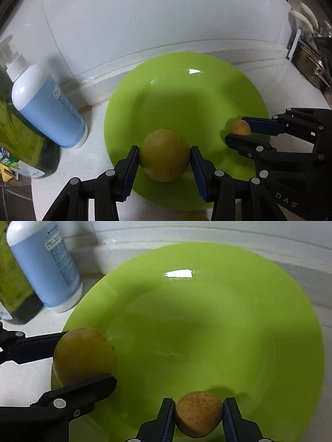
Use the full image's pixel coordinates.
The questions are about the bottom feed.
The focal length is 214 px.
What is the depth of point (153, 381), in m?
0.158
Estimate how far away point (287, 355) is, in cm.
14.2
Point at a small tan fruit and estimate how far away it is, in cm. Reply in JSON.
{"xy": [198, 413], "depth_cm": 10.2}
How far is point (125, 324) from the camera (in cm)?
18.4
